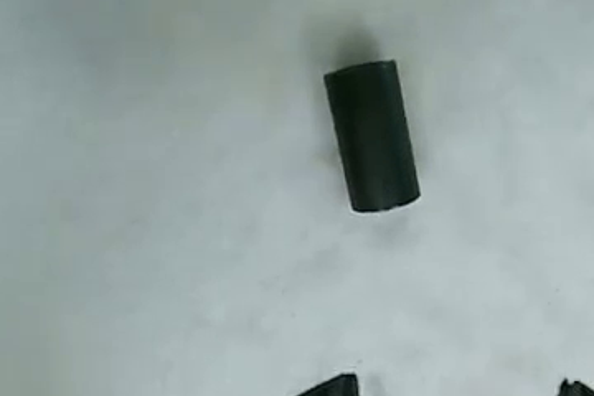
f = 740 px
Prompt: How broad is the sleeve (cm)? Number only.
Response: 1.6

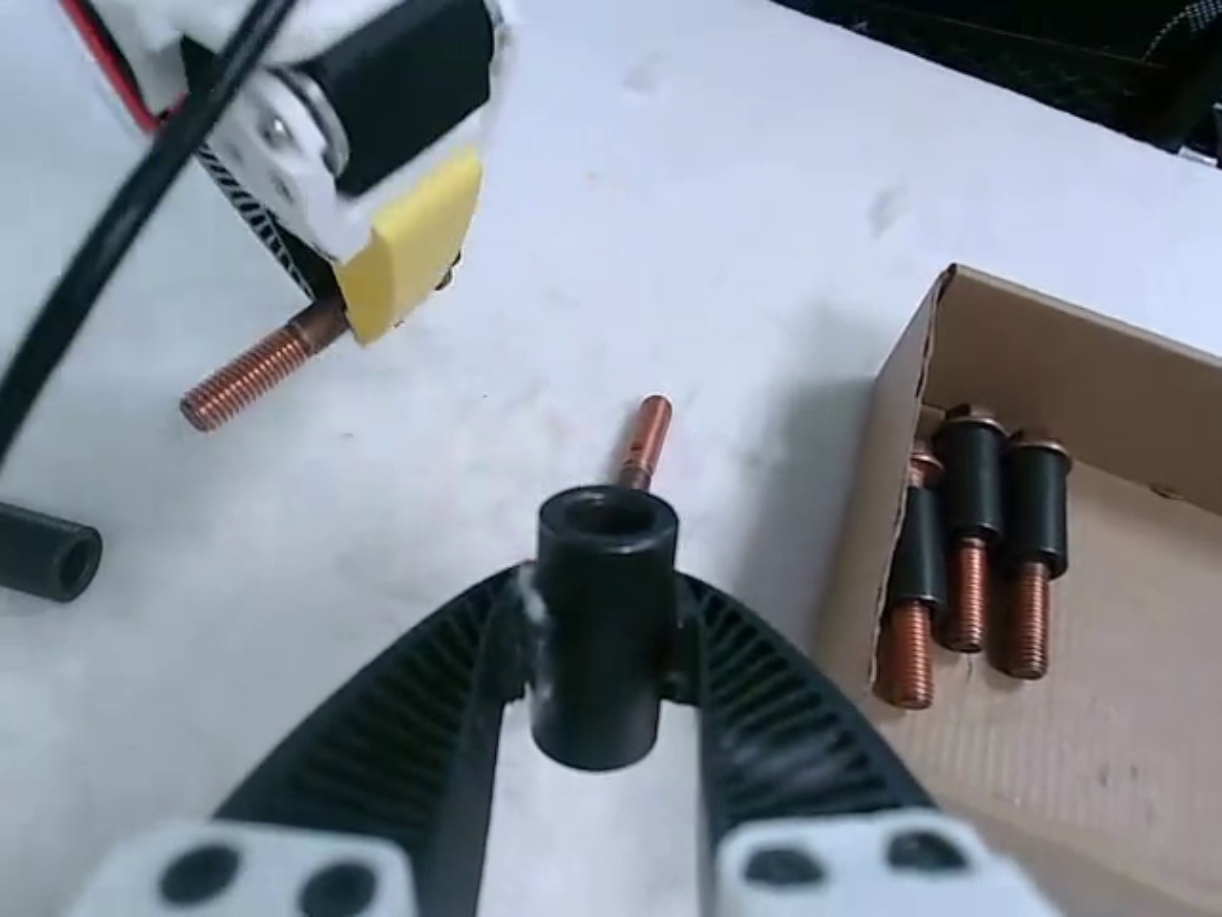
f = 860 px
Prompt: How broad is the upright black sleeve seen at x=604, y=575 (cm)? Number only.
Response: 2.0

